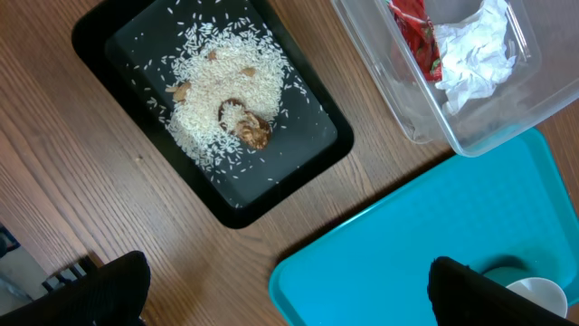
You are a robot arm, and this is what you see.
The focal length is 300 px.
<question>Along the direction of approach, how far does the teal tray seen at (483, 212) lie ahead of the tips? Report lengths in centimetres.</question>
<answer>around 26.5 centimetres</answer>
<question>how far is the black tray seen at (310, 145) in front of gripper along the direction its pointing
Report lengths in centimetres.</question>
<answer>around 26.9 centimetres</answer>
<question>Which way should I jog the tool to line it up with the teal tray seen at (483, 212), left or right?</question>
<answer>right</answer>
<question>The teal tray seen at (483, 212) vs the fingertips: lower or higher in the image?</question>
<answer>higher</answer>
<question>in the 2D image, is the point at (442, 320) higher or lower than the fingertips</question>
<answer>lower</answer>
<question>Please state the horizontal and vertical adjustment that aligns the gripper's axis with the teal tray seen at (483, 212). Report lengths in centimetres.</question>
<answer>right 26.8 centimetres, down 16.7 centimetres</answer>
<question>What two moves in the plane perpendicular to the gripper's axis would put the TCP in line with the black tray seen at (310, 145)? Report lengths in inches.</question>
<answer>right 1.0 inches, down 2.7 inches</answer>
